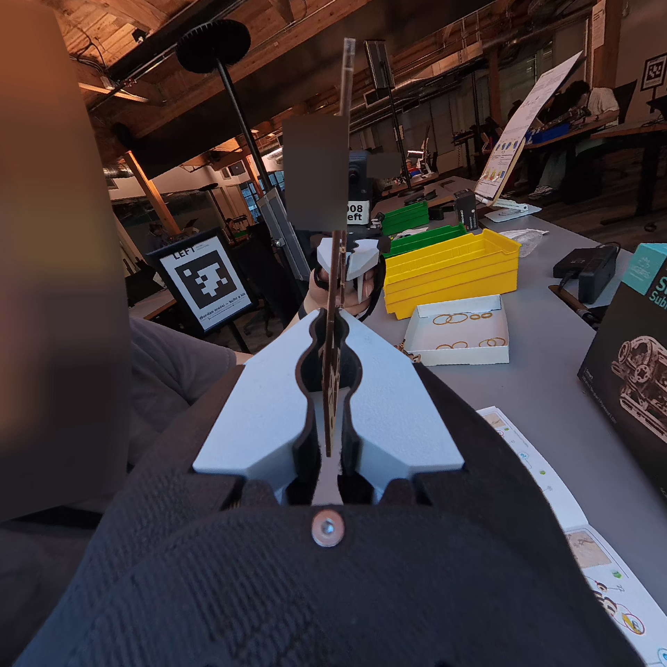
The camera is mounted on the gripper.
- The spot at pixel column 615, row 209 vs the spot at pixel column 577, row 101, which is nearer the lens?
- the spot at pixel column 615, row 209
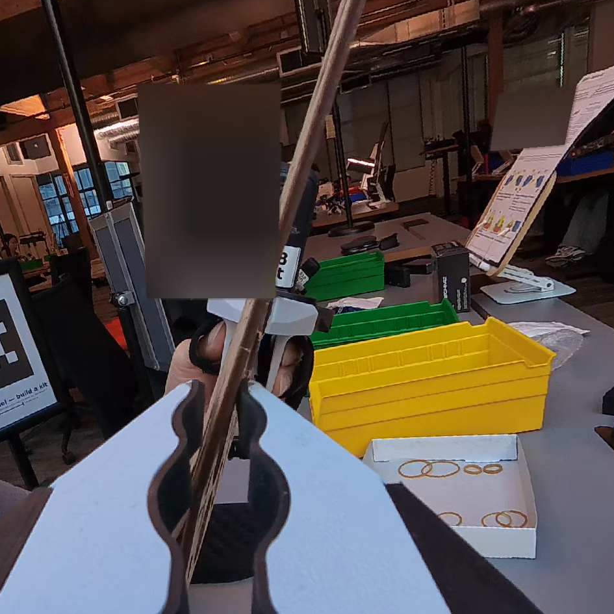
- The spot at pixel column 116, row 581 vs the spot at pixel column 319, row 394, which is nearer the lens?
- the spot at pixel column 116, row 581
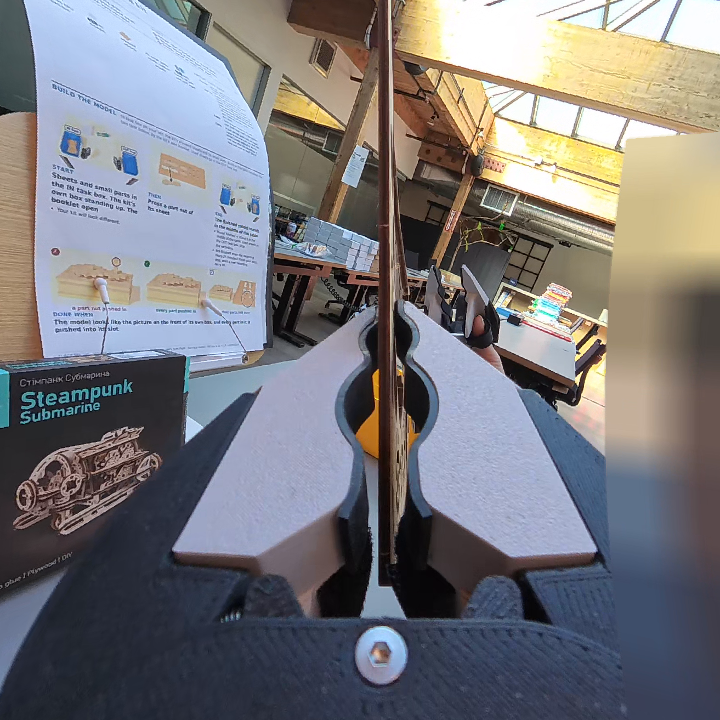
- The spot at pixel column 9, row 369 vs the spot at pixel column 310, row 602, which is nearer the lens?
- the spot at pixel column 310, row 602
